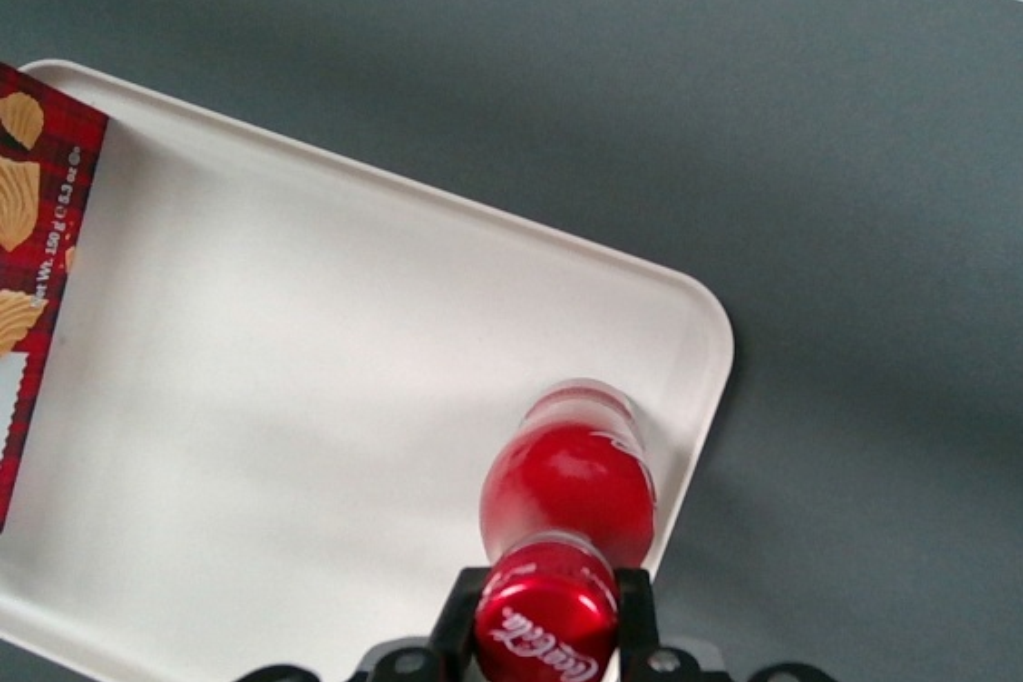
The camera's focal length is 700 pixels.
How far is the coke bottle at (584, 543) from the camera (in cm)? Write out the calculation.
Real size ~ 4.3 cm
Opposite edges: (482, 539), (647, 547)
Size in pixels = sqrt((647 - 482)**2 + (547 - 539)**2) = 165 px
Depth = focal length * real size / size in pixels = 700 * 4.3 / 165 = 18.2 cm
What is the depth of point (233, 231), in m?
0.33
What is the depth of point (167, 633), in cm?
32.3
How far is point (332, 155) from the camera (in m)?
0.32
